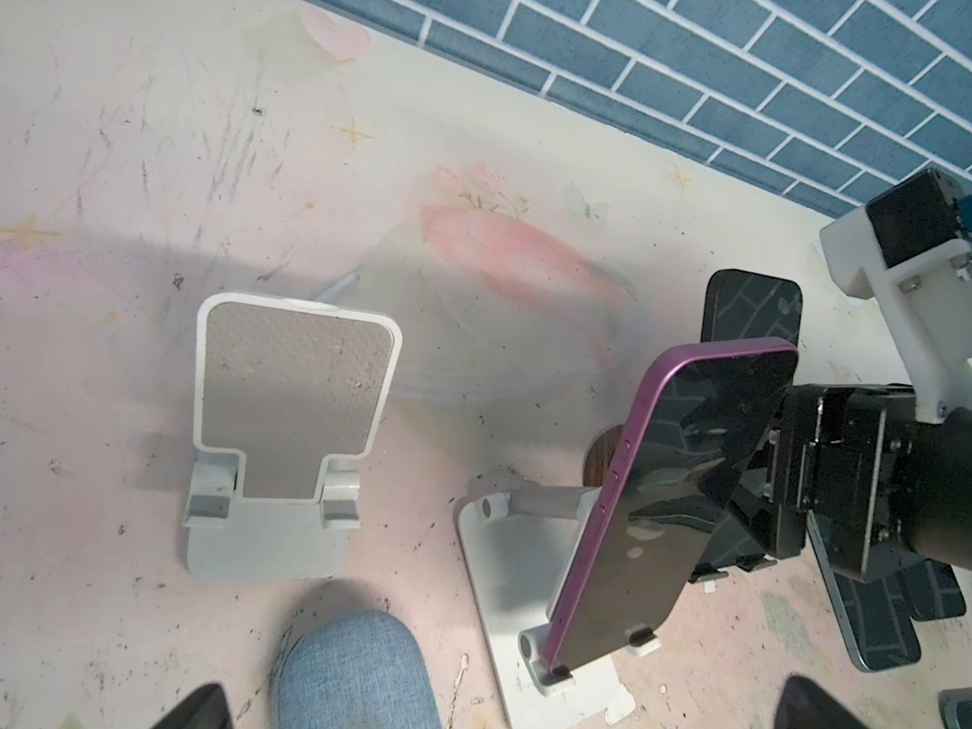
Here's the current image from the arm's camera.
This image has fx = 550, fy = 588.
### For alignment with the empty stand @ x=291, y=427, what lateral step should the arm take?
3.1 in left.

### How far forward is the empty stand, measured from the fingertips along where the gripper points?
4.9 in along the approach axis.

